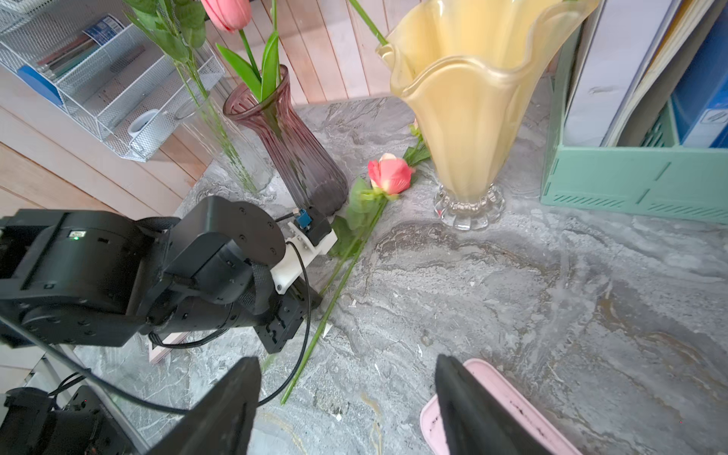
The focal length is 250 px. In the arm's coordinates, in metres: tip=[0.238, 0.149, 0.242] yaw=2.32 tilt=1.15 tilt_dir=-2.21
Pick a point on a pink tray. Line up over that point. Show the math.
Pink tray: at (512, 400)
Spot straight below the gripper: (430, 408)
Error right in the image ≈ 0.073 m
Error up in the image ≈ 0.005 m
Image right, in the arm's axes = (cos(yaw), sin(yaw)) = (cos(2.32), sin(2.32)) = (-0.681, 0.732)
Image up, in the arm's axes = (-sin(yaw), cos(yaw)) = (-0.732, -0.681)
Move = error right × image right + error up × image up = 0.073 × (-0.681, 0.732) + 0.005 × (-0.732, -0.681) = (-0.053, 0.050) m
Target = tip + move = (0.238, 0.149) + (-0.053, 0.050) = (0.185, 0.199) m
Length of the move = √((-0.053)² + 0.050²) = 0.073 m
Lined up before moving (within 0.02 m)? 0.073 ≥ 0.02, so no
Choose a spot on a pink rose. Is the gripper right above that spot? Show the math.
Pink rose: at (390, 173)
Spot straight below the gripper: (430, 408)
Error right in the image ≈ -0.004 m
Error up in the image ≈ 0.272 m
Image right, in the arm's axes = (cos(yaw), sin(yaw)) = (cos(2.32), sin(2.32)) = (-0.681, 0.732)
Image up, in the arm's axes = (-sin(yaw), cos(yaw)) = (-0.732, -0.681)
Move = error right × image right + error up × image up = -0.004 × (-0.681, 0.732) + 0.272 × (-0.732, -0.681) = (-0.196, -0.188) m
Target = tip + move = (0.238, 0.149) + (-0.196, -0.188) = (0.042, -0.039) m
Length of the move = √((-0.196)² + (-0.188)²) = 0.272 m
Lined up (within 0.02 m)? 0.272 ≥ 0.02, so no
